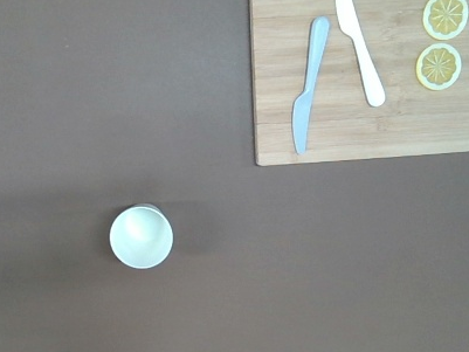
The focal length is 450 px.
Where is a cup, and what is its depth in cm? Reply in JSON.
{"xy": [140, 232], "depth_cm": 60.6}
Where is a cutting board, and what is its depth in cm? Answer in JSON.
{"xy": [419, 121], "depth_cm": 60.2}
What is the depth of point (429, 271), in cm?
65.2
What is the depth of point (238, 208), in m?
0.629
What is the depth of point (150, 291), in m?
0.649
